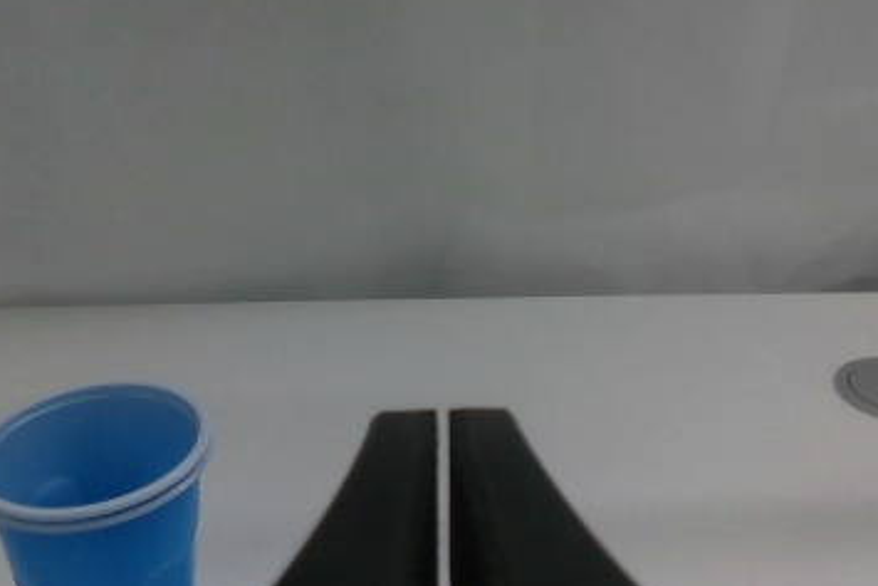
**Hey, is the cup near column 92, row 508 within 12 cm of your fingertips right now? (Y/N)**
N

